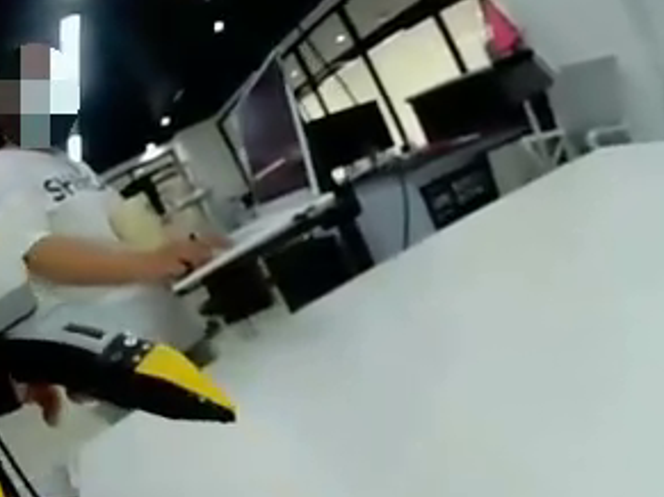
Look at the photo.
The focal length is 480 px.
straight-line distance the surface at [373, 409] to the surface at [605, 390]: 16cm
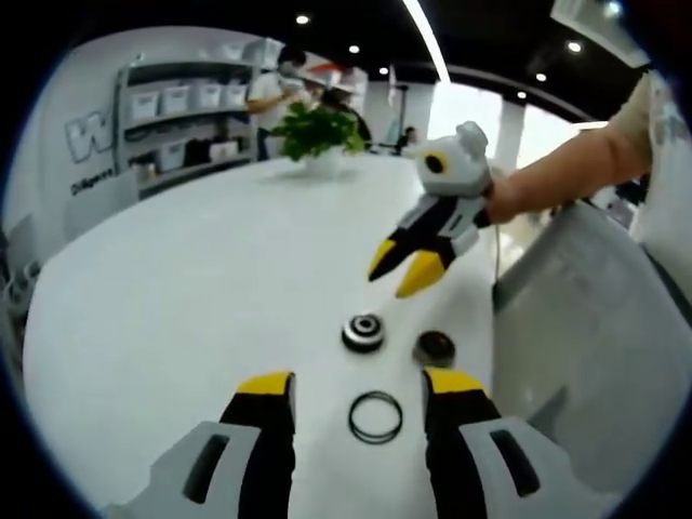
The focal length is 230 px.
straight-line distance the surface at [466, 97] to the surface at [385, 317]: 529cm
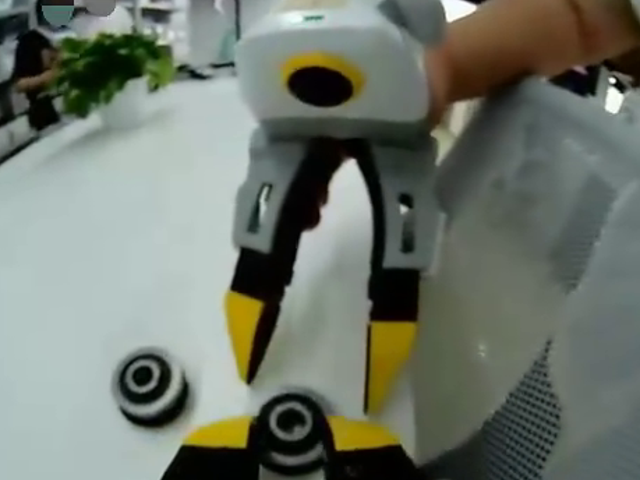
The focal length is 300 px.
straight-line distance the surface at [215, 401] to the surface at [49, 352]: 14cm
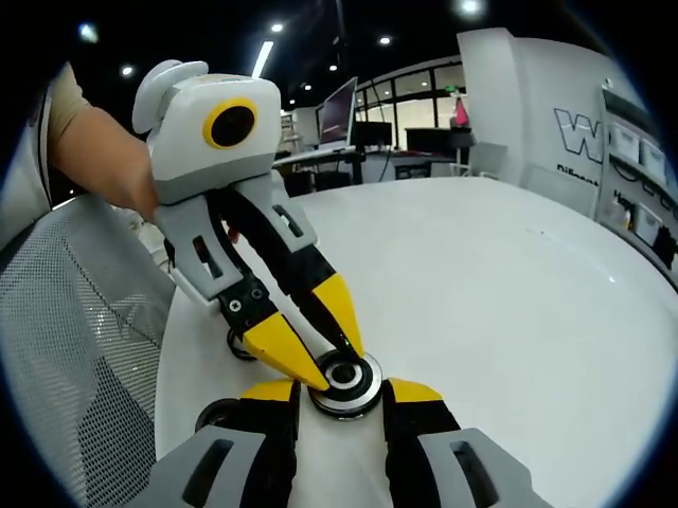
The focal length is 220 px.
straight-line distance the surface at [234, 387] to the surface at [393, 303]: 14cm
